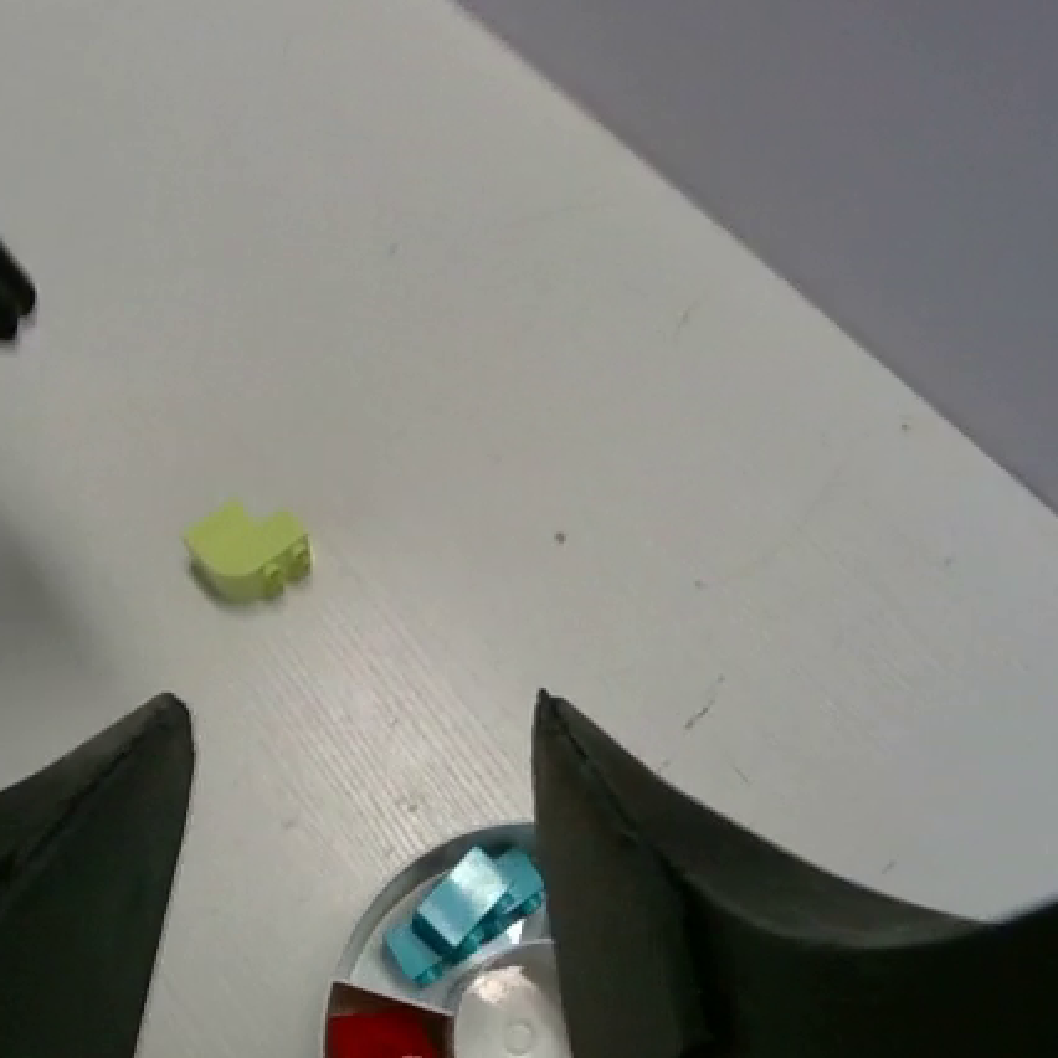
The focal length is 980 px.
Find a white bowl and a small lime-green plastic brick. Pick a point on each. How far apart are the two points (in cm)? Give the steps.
White bowl: pixel (510, 1031), depth ≈ 31.0 cm
Small lime-green plastic brick: pixel (249, 557), depth ≈ 45.9 cm
Difference in the image plane ≈ 19.2 cm
Depth difference = 45.9 − 31.0 = 14.9 cm
Distance = √(difference in the image plane² + depth difference²) = √(19.2² + 14.9²) = 24.3 cm
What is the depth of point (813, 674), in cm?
47.2
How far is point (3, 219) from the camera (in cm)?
57.9
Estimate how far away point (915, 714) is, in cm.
46.5
